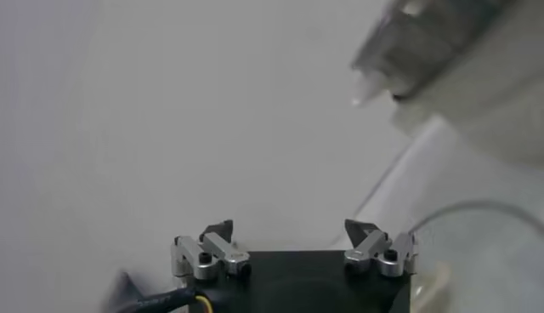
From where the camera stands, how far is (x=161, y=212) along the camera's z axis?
0.779 m

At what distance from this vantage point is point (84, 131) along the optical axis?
759 mm

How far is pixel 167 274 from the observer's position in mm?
814

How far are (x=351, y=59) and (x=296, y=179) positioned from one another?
1.008ft

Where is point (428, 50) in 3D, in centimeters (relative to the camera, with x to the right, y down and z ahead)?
(13.4, -9.4, 24.1)

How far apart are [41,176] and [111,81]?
0.375 meters

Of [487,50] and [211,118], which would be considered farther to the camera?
[211,118]

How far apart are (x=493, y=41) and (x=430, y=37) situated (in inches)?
1.71

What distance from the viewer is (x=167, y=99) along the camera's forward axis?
2.329 ft

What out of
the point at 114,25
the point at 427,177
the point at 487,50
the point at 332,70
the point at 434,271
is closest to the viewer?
the point at 487,50

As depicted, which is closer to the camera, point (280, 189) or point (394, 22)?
point (394, 22)

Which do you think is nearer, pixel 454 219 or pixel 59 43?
pixel 454 219

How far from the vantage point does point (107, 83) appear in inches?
28.40

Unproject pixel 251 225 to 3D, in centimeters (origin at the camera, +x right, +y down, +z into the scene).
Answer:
(-6.2, 17.6, 74.1)

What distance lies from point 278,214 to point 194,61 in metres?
0.435

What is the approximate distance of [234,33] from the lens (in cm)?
65.2

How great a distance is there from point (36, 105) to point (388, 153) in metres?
0.939

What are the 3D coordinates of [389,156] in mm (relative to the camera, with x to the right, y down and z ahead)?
(270, -5, 653)

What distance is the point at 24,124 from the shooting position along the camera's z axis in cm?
77.8

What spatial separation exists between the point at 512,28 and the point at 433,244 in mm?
263

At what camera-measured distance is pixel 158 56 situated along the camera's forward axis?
68.9 centimetres

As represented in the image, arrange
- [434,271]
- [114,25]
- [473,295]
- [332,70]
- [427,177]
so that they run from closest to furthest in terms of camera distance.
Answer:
[473,295] < [434,271] < [427,177] < [332,70] < [114,25]

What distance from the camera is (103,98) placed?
73.1 cm
